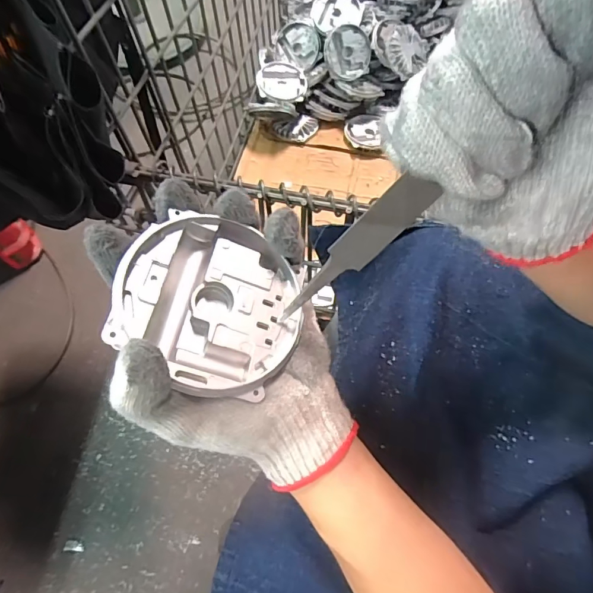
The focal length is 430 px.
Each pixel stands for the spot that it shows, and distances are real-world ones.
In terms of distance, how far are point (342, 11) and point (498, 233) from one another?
3.177 feet

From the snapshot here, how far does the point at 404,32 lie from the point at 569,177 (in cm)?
92.1

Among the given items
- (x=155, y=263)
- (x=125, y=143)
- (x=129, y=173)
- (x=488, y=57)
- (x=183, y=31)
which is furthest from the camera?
(x=183, y=31)

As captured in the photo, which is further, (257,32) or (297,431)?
(257,32)

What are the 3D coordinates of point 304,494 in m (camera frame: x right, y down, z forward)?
(0.005, 0.124, 0.268)

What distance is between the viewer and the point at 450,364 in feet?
1.284

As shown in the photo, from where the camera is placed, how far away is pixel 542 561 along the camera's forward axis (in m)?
0.365

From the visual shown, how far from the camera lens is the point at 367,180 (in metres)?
0.928

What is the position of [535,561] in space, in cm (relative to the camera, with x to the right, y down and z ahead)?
(20.3, 22.5, 36.5)

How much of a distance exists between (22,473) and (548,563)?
85.8 centimetres

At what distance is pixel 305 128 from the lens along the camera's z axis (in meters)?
0.994

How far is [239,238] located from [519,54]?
180 mm

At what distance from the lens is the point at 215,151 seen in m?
0.856

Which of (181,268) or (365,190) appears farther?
(365,190)

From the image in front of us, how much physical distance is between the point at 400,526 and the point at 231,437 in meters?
0.123

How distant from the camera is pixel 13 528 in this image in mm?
764

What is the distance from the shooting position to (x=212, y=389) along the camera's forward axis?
237mm

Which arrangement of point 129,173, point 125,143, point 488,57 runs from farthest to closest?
point 125,143, point 129,173, point 488,57

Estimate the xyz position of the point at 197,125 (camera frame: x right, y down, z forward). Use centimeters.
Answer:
(-18.0, -31.1, 78.8)

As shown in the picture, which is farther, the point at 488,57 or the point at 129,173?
the point at 129,173

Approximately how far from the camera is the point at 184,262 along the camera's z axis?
0.902 ft

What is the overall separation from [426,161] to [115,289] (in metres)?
0.172

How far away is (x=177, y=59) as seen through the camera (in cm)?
66.7
